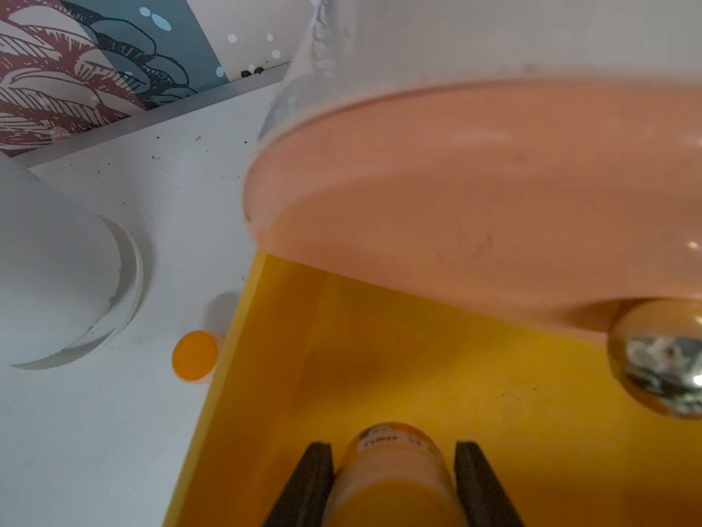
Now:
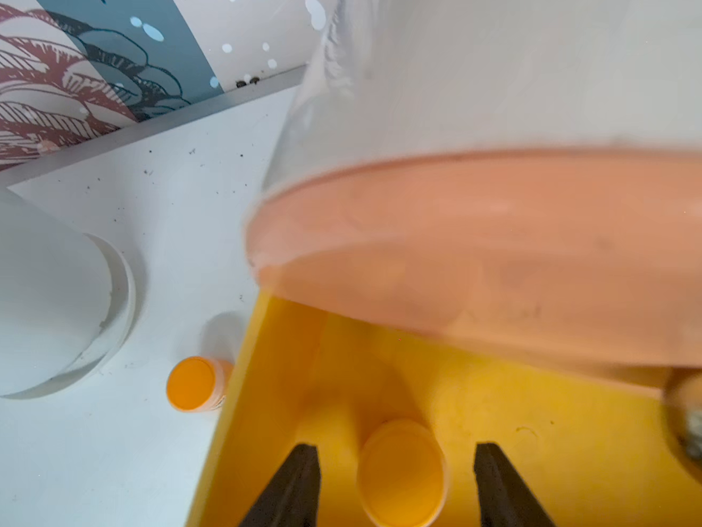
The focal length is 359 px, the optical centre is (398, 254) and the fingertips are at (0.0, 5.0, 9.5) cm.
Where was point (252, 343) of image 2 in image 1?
[247, 305]
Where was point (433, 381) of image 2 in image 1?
[424, 349]
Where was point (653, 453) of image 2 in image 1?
[632, 416]
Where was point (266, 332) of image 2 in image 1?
[261, 294]
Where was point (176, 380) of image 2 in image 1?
[181, 352]
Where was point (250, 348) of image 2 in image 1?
[244, 311]
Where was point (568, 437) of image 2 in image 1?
[550, 403]
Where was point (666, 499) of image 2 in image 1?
[644, 458]
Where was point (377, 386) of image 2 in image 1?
[370, 353]
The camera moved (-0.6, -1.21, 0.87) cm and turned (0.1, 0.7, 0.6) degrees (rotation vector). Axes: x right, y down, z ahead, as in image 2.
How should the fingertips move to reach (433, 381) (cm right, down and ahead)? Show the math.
In image 1: (424, 349)
Lens distortion: small
Corrected for the turn = (424, 349) rotated by (-0.1, -0.7, -0.6) degrees = (421, 349)
Shift in y = 349 - 381 = -32 px
Pixels from centre = 349 - 254 = 95 px
Depth = (focal length · move down - pixels from centre · move ahead) / shift = (359 · (-1.21) - 95 · 0.87) / (-32) = (-434.39 - 82.65) / (-32) = -517.04 / (-32) = 16.2 cm
Right of the camera ≈ 1.6 cm
Down from the camera ≈ 5.4 cm
Offset = (right, down, depth) - fingertips = (1.6, 5.4, 16.2) - (0.0, 5.0, 9.5) = (1.6, 0.4, 6.7) cm
Would closing now pinch that exact spot? no
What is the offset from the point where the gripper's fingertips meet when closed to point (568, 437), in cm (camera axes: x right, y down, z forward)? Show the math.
In image 1: (550, 403)
Lens distortion: small
Corrected for the turn = (550, 403) rotated by (-0.1, -0.7, -0.6) degrees = (547, 401)
Shift in y = 401 - 437 = -36 px
Pixels from centre = 401 - 254 = 147 px
Depth = (focal length · move down - pixels from centre · move ahead) / shift = (359 · (-1.21) - 147 · 0.87) / (-36) = (-434.39 - 127.89) / (-36) = -562.28 / (-36) = 15.6 cm
Right of the camera ≈ 7.4 cm
Down from the camera ≈ 7.5 cm
Offset = (right, down, depth) - fingertips = (7.4, 7.5, 15.6) - (0.0, 5.0, 9.5) = (7.4, 2.5, 6.1) cm
Would closing now pinch that exact spot? no
